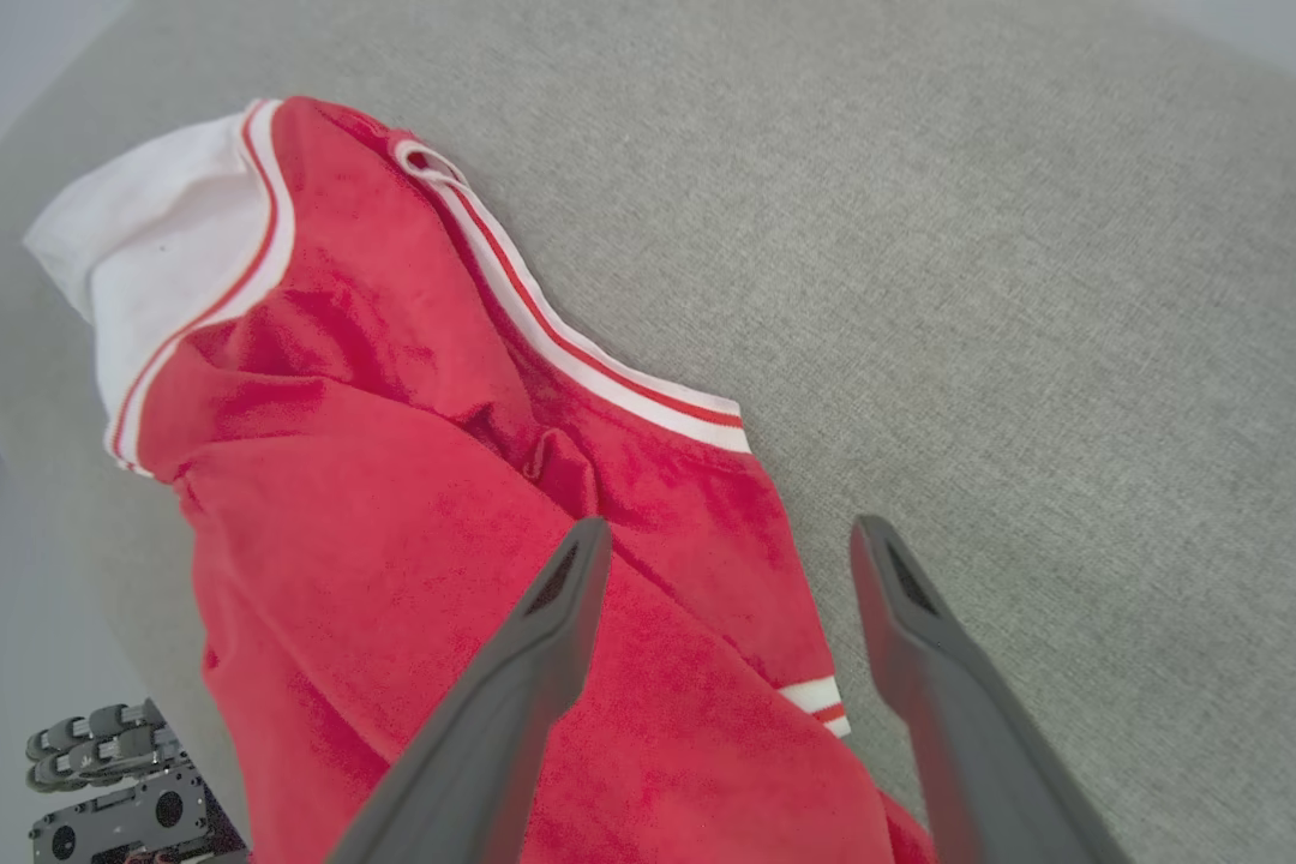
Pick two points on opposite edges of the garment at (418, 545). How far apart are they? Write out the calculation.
Real size ≈ 15.5 cm
Edge pixels: (206, 625), (740, 424)
Apparent size = √((740 - 206)² + (625 - 424)²) = 571 px
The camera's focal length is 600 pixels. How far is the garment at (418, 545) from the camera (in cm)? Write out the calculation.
Distance = focal length × real size / apparent size = 600 × 15.5 / 571 = 16.3 cm
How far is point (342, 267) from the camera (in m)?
0.199
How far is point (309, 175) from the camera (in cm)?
20.7
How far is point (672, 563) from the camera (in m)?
0.171
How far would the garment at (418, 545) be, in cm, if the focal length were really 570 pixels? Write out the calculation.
Distance = focal length × real size / apparent size = 570 × 15.5 / 571 = 15.5 cm
